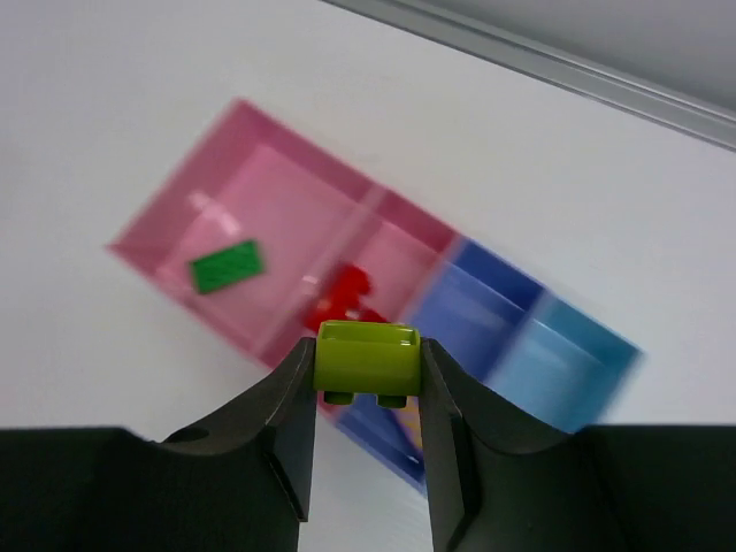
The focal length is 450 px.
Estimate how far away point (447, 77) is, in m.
0.455
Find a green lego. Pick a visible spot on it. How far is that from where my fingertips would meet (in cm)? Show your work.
Where the fingertips would meet: pixel (367, 347), depth ~ 14.9 cm
Green lego: pixel (361, 357), depth ~ 13.1 cm
Forward = object depth - fingertip depth = 13.1 - 14.9 = -1.8 cm
Right of the fingertips ~ -0.1 cm
Down from the fingertips ~ 0.0 cm
Distance = sqrt(forward**2 + right**2 + down**2) = sqrt((-1.8)**2 + (-0.1)**2 + 0.0**2) = 1.8 cm
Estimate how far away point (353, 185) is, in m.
0.386
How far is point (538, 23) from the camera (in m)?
0.459
